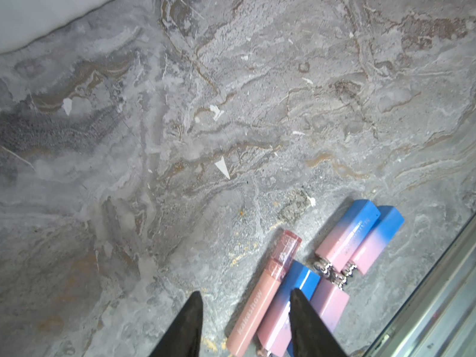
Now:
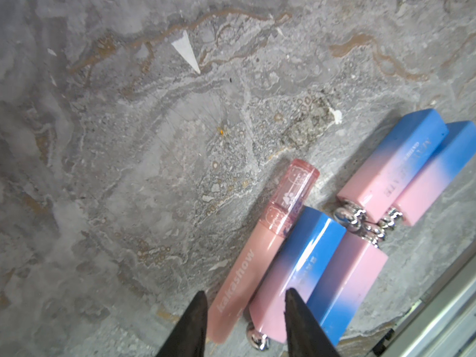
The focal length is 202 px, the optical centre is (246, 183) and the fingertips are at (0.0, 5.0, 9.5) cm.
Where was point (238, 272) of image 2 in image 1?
[251, 305]
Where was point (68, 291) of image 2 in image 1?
[140, 318]
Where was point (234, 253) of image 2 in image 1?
[247, 292]
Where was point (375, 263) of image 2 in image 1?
[340, 301]
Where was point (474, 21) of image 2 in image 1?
[394, 142]
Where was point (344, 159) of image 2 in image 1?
[318, 228]
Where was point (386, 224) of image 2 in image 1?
[347, 273]
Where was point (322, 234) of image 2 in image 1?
[305, 280]
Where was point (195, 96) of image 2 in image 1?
[226, 192]
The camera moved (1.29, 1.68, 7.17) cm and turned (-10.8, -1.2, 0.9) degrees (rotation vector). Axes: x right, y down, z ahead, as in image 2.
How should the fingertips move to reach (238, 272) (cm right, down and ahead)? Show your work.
Match in image 1: (251, 305)
Lens distortion: small
With the camera's turn undone = (251, 305) rotated by (10.8, 1.2, -0.9) degrees = (256, 258)
Disparity in x = 256 - 238 = 18 px
Pixels from centre = 256 - 246 = 10 px
Depth = (focal length * move right - pixels from centre * move ahead) / disparity = (202 * 1.29 - 10 * 7.17) / 18 = (260.58 - 71.7) / 18 = 188.88 / 18 = 10.5 cm
Right of the camera ~ -0.4 cm
Down from the camera ~ 4.4 cm
From the fingertips = (right, down, depth) - fingertips = (-0.4, 4.4, 10.5) - (0.0, 5.0, 9.5) = (-0.4, -0.6, 1.0) cm
Between the fingers? maybe
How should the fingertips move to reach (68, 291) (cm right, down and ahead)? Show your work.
Match in image 1: (140, 318)
Lens distortion: small
With the camera's turn undone = (140, 318) rotated by (10.8, 1.2, -0.9) degrees = (157, 269)
Disparity in x = 157 - 68 = 89 px
Pixels from centre = 157 - 246 = -89 px
Depth = (focal length * move right - pixels from centre * move ahead) / disparity = (202 * 1.29 - (-89) * 7.17) / 89 = (260.58 - (-638.13)) / 89 = 898.71 / 89 = 10.1 cm
Right of the camera ~ -8.9 cm
Down from the camera ~ 5.1 cm
From the fingertips = (right, down, depth) - fingertips = (-8.9, 5.1, 10.1) - (0.0, 5.0, 9.5) = (-8.9, 0.1, 0.6) cm
Between the fingers? no
